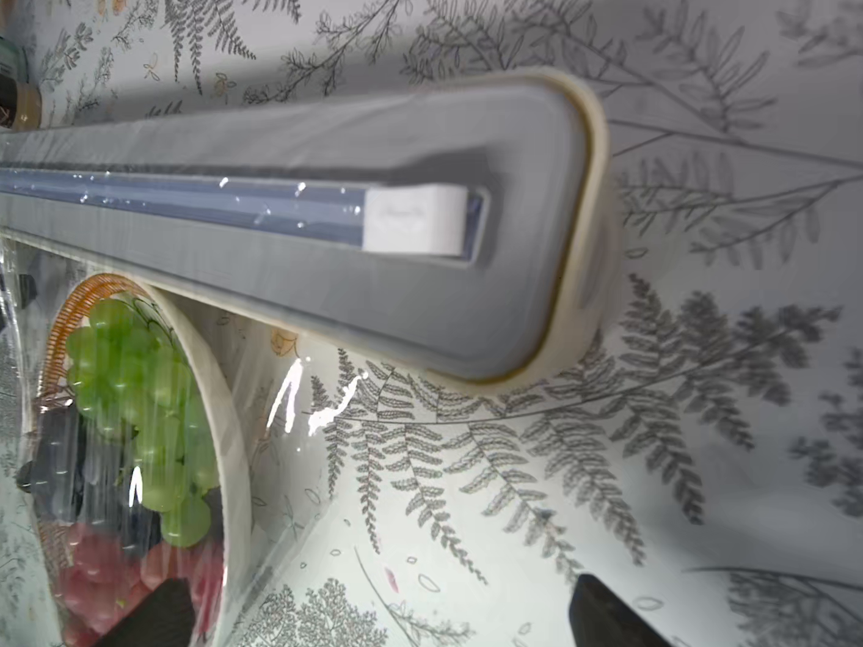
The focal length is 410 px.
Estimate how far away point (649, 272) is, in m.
0.111
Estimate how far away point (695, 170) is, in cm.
10.4
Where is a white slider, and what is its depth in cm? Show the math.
Position in the image: (416, 218)
Opposite edges: (364, 216), (465, 221)
Apparent size = sqrt((465 - 364)**2 + (221 - 216)**2) = 101 px
Real size ~ 2.0 cm
Distance = focal length * real size / apparent size = 410 * 2.0 / 101 = 8.1 cm
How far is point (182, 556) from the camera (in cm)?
16.8
